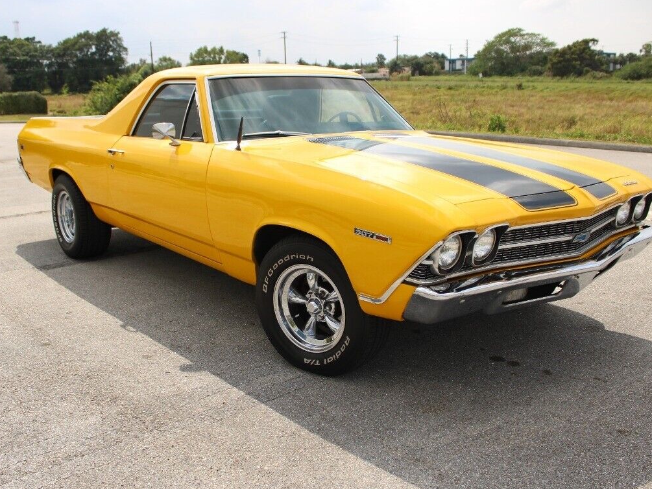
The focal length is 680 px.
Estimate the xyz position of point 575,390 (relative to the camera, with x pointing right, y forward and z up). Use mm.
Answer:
(1294, 3562, -760)

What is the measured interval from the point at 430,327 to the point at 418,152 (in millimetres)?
1192

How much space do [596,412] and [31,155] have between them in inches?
214

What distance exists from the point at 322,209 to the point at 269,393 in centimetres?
100

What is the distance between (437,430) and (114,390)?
169 centimetres

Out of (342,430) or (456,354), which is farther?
(456,354)

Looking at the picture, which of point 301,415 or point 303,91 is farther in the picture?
point 303,91

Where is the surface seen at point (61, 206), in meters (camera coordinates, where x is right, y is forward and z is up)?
(-2.42, 6.21, 0.35)

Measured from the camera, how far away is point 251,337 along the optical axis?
14.1 feet

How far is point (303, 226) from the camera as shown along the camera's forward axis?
11.6 feet

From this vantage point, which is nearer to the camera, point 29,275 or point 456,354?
point 456,354

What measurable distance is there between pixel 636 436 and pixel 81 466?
2.45m

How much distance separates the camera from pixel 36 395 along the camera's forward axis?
353 centimetres

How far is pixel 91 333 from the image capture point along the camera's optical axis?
4382mm

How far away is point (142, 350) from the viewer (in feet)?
13.5

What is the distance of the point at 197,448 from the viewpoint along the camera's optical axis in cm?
302

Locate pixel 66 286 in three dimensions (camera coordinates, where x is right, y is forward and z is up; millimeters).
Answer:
(-2056, 5371, -332)

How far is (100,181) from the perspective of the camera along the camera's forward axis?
542cm

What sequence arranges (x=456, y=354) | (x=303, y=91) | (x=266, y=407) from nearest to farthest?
(x=266, y=407)
(x=456, y=354)
(x=303, y=91)

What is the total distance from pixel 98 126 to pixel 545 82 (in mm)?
69947

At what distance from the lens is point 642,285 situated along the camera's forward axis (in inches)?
207

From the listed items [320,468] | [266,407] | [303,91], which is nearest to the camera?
[320,468]

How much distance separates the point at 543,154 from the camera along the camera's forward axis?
430 centimetres
